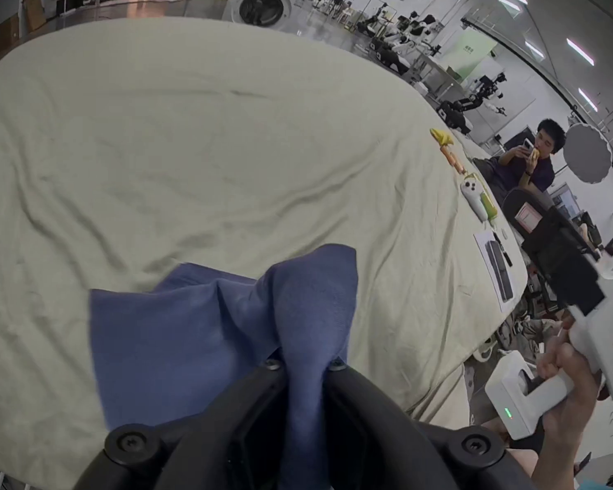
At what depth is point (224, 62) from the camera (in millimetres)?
368

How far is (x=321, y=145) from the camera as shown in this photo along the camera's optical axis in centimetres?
35.9

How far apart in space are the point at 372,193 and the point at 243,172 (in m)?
0.206

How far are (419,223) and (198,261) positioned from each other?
0.361 metres

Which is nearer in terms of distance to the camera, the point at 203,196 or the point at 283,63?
the point at 203,196

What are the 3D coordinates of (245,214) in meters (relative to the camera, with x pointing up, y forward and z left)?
(0.033, 0.248, 0.067)

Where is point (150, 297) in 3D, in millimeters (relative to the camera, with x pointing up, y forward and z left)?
(-44, 166, 132)

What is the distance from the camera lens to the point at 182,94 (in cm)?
28.3

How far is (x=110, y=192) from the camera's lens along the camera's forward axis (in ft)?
0.613

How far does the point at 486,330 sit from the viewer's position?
0.366m

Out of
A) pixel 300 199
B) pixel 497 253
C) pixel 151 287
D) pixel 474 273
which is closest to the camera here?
pixel 151 287

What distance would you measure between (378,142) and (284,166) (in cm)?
25.4

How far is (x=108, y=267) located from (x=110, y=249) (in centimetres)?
1.8

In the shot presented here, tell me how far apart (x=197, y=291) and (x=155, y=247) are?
0.067 meters

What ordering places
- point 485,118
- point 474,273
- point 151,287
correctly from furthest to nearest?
1. point 485,118
2. point 474,273
3. point 151,287

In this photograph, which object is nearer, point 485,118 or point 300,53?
point 300,53

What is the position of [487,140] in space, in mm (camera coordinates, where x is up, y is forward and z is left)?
(2167, 3518, -3700)

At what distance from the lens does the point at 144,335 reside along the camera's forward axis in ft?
0.495

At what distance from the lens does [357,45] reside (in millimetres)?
3754

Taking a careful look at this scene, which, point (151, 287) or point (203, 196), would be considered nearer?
point (151, 287)

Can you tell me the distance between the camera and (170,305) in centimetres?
16.4

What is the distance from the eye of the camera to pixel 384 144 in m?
0.457

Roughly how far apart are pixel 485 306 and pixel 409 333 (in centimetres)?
26.8
